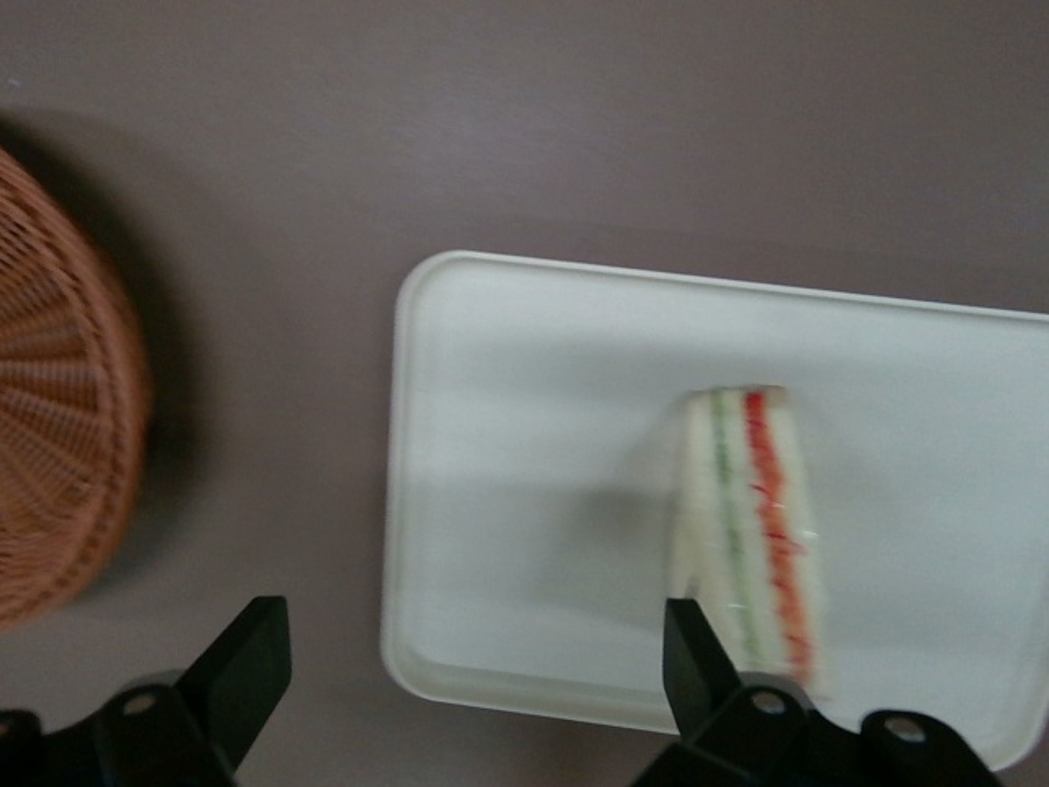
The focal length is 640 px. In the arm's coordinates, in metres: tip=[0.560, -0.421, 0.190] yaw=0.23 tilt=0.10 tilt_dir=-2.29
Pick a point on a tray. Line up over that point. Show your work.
Tray: at (540, 427)
Going straight down, the gripper lands at: (533, 421)
Gap right in the picture ≈ 0.003 m
Gap up in the picture ≈ -0.003 m
Picture right, in the arm's axes = (cos(yaw), sin(yaw)) = (cos(0.23), sin(0.23)) = (0.974, 0.228)
Picture up, in the arm's axes = (-sin(yaw), cos(yaw)) = (-0.228, 0.974)
Move = gap right × picture right + gap up × picture up = 0.003 × (0.974, 0.228) + (-0.003) × (-0.228, 0.974) = (0.004, -0.002) m
New position = tip + move = (0.560, -0.421) + (0.004, -0.002) = (0.564, -0.423) m
Length of the move = √(0.004² + (-0.002)²) = 0.004 m
Lined up before moving (within 0.02 m)? 0.004 < 0.02, so yes
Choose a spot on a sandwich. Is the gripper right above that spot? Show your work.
Sandwich: at (754, 527)
Going straight down, the gripper lands at: (533, 421)
Gap right in the picture ≈ 0.102 m
Gap up in the picture ≈ -0.029 m
Picture right, in the arm's axes = (cos(yaw), sin(yaw)) = (cos(0.23), sin(0.23)) = (0.974, 0.228)
Picture up, in the arm's axes = (-sin(yaw), cos(yaw)) = (-0.228, 0.974)
Move = gap right × picture right + gap up × picture up = 0.102 × (0.974, 0.228) + (-0.029) × (-0.228, 0.974) = (0.106, -0.005) m
New position = tip + move = (0.560, -0.421) + (0.106, -0.005) = (0.666, -0.426) m
Length of the move = √(0.106² + (-0.005)²) = 0.106 m
Lined up (within 0.02 m)? 0.106 ≥ 0.02, so no
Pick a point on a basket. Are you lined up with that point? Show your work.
Basket: at (58, 443)
Going straight down, the gripper lands at: (533, 421)
Gap right in the picture ≈ -0.268 m
Gap up in the picture ≈ -0.013 m
Picture right, in the arm's axes = (cos(yaw), sin(yaw)) = (cos(0.23), sin(0.23)) = (0.974, 0.228)
Picture up, in the arm's axes = (-sin(yaw), cos(yaw)) = (-0.228, 0.974)
Move = gap right × picture right + gap up × picture up = -0.268 × (0.974, 0.228) + (-0.013) × (-0.228, 0.974) = (-0.258, -0.074) m
New position = tip + move = (0.560, -0.421) + (-0.258, -0.074) = (0.302, -0.495) m
Length of the move = √((-0.258)² + (-0.074)²) = 0.268 m
Lined up (within 0.02 m)? 0.268 ≥ 0.02, so no
